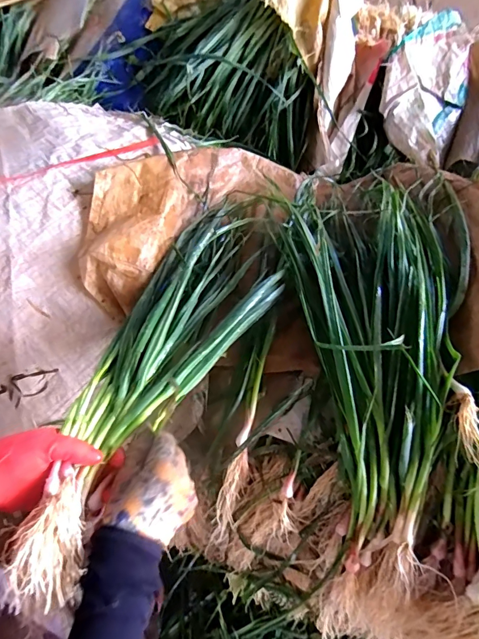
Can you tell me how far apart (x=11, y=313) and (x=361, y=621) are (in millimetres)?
613

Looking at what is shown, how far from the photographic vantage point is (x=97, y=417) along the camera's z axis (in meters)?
0.426

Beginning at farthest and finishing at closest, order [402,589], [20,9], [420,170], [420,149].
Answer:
[20,9]
[420,149]
[420,170]
[402,589]

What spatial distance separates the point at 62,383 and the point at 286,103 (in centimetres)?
77.9

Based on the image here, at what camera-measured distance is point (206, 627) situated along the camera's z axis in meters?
0.871

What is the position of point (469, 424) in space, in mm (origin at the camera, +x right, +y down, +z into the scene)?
(258, 118, 421)

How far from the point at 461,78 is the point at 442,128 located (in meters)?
0.173

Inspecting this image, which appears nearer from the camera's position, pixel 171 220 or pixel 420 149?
pixel 171 220

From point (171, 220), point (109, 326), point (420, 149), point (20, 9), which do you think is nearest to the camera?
point (109, 326)

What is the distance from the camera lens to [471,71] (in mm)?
1018

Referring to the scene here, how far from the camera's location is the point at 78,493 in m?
0.362

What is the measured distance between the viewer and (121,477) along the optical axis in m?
0.368

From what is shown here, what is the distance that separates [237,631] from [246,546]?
536 millimetres

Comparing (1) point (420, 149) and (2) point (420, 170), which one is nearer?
(2) point (420, 170)

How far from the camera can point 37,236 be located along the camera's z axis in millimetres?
623

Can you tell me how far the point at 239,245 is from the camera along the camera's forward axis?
0.669m

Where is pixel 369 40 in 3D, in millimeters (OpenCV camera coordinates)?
(323, -689, 983)

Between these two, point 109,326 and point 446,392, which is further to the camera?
point 109,326

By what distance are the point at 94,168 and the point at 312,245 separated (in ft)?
1.346

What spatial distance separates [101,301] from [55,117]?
39.2cm

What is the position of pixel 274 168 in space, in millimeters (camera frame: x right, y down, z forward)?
(74, -317, 831)

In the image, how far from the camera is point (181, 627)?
92.5 cm

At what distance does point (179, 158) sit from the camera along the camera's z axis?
73.1cm
